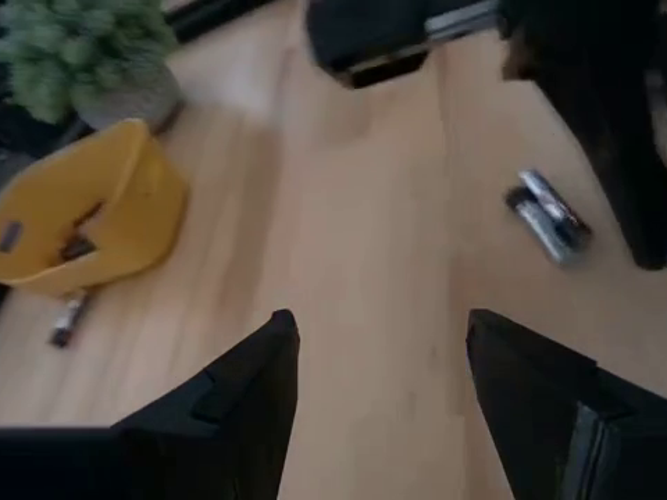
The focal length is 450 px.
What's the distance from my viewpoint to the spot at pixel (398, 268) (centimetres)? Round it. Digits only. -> 22
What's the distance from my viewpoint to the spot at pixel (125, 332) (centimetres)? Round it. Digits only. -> 29
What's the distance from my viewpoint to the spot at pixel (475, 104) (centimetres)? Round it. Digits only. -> 26
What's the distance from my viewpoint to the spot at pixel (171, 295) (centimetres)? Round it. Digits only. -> 29
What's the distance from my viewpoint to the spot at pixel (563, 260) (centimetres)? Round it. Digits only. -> 18
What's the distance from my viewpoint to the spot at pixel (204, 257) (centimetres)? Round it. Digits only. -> 30
